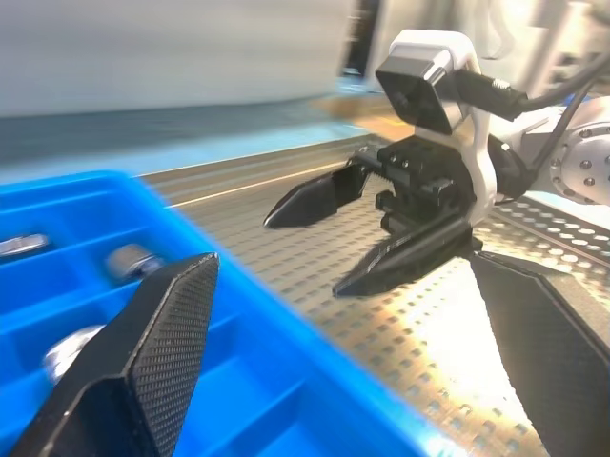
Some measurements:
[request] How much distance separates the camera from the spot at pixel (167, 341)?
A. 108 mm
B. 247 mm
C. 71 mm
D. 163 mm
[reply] C. 71 mm
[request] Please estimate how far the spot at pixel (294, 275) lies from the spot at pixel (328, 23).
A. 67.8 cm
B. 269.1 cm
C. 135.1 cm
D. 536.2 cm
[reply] A. 67.8 cm
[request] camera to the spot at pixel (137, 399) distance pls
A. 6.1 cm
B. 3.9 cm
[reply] A. 6.1 cm
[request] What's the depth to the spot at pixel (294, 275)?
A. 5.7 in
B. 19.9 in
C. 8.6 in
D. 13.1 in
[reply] D. 13.1 in
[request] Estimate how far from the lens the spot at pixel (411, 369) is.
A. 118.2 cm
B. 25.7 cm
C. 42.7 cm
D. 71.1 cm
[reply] B. 25.7 cm
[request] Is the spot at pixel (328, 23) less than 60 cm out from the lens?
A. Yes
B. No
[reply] B. No
